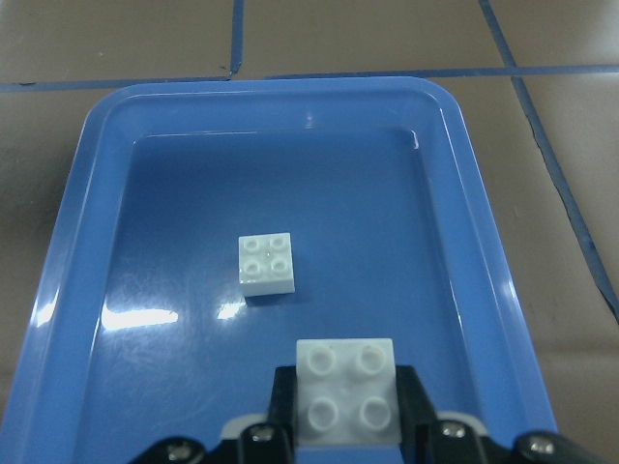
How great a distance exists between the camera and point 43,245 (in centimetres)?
29.8

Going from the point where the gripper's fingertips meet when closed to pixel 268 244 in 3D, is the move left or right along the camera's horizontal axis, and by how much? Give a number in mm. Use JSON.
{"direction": "left", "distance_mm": 38}

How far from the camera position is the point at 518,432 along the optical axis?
218 mm

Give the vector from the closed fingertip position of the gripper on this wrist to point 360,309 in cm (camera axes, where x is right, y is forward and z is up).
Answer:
(1.8, 11.3, 1.0)

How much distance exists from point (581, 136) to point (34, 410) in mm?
403

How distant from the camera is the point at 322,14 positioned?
16.80 inches

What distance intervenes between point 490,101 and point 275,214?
0.20m

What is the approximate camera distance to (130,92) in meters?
0.33

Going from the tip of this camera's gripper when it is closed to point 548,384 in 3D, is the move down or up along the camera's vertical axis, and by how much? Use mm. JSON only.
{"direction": "down", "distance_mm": 28}

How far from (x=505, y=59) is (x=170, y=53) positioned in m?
0.29

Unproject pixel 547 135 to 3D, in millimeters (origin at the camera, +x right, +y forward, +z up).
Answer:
(183, 348, 75)

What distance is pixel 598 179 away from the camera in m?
0.33

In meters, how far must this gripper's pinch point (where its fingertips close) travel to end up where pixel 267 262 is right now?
0.12

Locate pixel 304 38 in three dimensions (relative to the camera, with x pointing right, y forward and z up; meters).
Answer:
(-0.007, 0.409, 0.176)

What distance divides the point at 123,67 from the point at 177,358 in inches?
10.48

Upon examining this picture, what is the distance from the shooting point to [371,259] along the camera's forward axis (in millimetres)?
291

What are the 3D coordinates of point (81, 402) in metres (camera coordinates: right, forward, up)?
(-0.126, 0.245, -0.093)

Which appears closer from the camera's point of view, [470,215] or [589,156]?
[470,215]

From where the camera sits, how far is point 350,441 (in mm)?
132

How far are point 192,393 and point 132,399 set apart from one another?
33 millimetres

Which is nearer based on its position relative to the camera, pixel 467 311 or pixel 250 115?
pixel 467 311

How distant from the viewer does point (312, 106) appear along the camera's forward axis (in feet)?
1.10

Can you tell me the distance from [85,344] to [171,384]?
0.188 ft

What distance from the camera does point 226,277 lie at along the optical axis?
0.931ft

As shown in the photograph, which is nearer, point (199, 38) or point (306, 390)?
point (306, 390)

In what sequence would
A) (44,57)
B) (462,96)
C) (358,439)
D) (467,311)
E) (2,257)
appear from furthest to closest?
1. (44,57)
2. (462,96)
3. (2,257)
4. (467,311)
5. (358,439)

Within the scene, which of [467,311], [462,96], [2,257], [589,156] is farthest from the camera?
[462,96]
